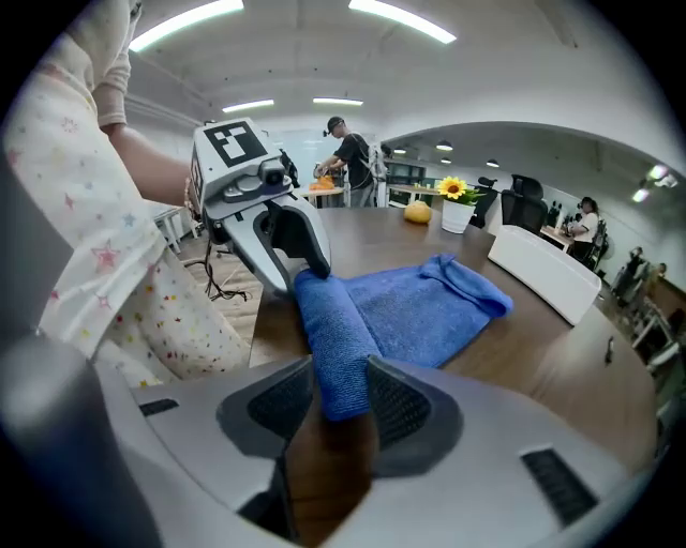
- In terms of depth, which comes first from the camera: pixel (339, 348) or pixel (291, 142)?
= pixel (339, 348)
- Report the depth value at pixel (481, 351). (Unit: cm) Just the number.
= 13.3
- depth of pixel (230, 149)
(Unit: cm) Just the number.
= 11.1
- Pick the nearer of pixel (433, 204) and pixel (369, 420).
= pixel (369, 420)
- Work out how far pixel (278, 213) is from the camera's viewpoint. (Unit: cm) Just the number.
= 16.8
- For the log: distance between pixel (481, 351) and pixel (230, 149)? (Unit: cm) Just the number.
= 32.5
